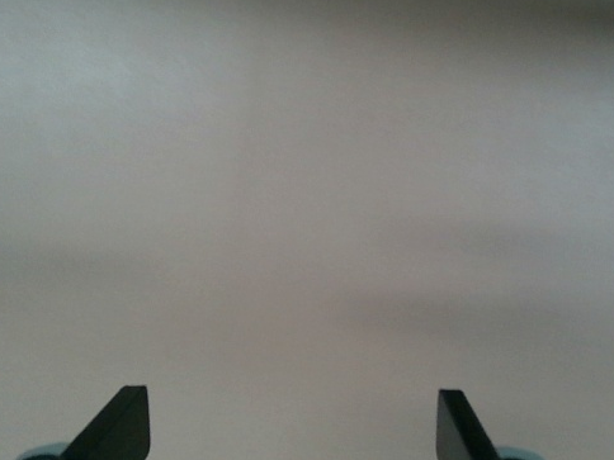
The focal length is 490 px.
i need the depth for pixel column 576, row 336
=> 54.5 centimetres
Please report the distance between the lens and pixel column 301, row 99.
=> 50.3 centimetres
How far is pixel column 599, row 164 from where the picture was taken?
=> 51.3 centimetres
